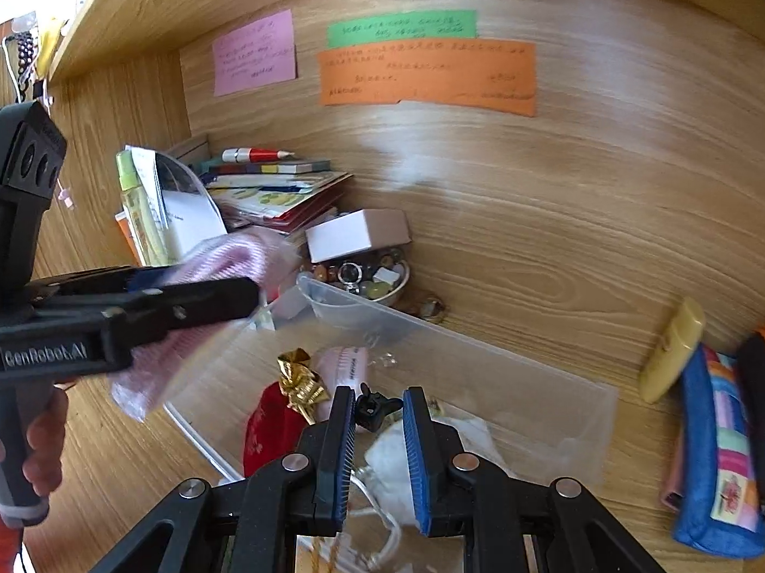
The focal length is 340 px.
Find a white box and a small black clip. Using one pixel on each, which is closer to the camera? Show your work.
White box: at (367, 229), depth ≈ 27.3 cm
Small black clip: at (373, 406), depth ≈ 12.2 cm
Depths: 12.2 < 27.3
Closer to the camera: small black clip
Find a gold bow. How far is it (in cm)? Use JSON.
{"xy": [303, 389], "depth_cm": 19.9}
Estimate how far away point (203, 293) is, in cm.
11.8
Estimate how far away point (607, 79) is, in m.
0.158
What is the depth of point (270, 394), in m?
0.206
